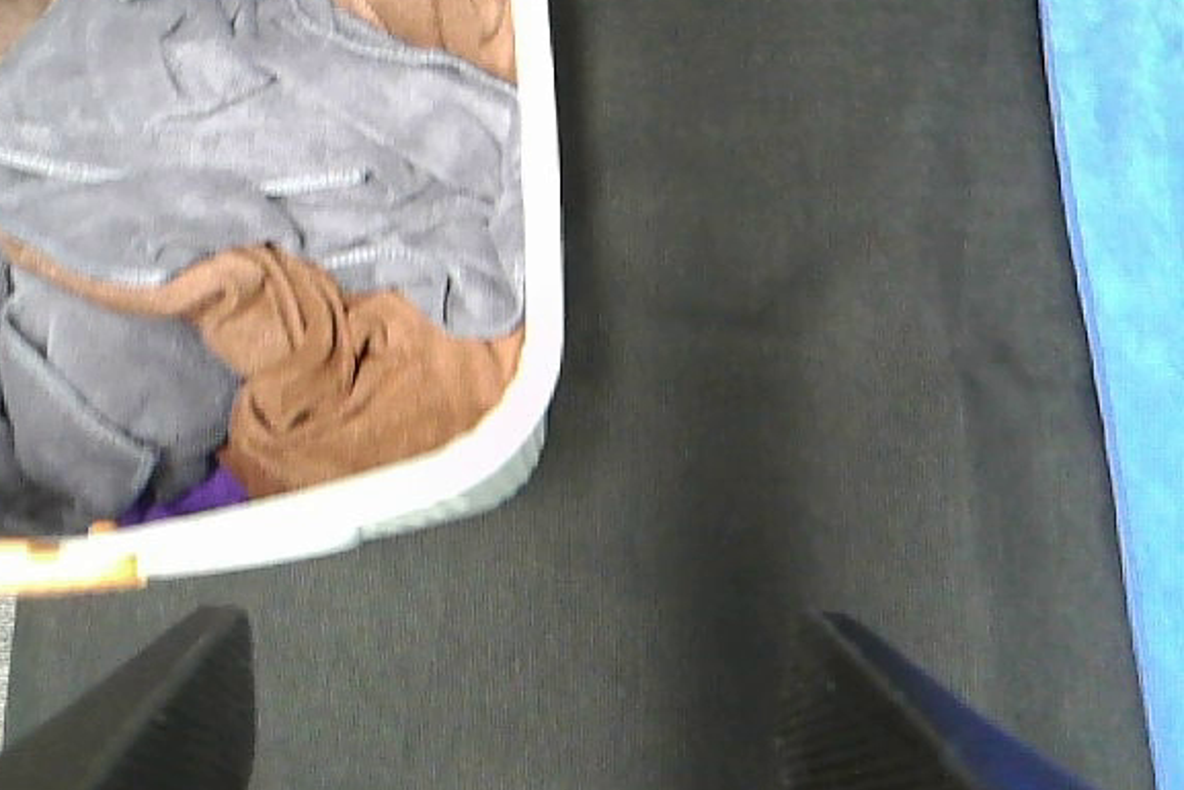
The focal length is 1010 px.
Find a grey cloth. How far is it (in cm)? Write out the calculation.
Pixel: (87, 405)
Edges: (10, 527), (108, 311)
Size in pixels = √((108 - 10)² + (527 - 311)²) = 237 px
Real size ≈ 9.7 cm
Depth = focal length × real size / size in pixels = 1010 × 9.7 / 237 = 41.3 cm
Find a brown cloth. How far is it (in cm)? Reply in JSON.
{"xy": [433, 9], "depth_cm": 43.7}
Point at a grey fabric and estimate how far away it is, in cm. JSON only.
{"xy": [825, 405], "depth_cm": 45.1}
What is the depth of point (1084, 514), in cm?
43.4
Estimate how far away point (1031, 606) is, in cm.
42.9
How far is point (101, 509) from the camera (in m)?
0.406
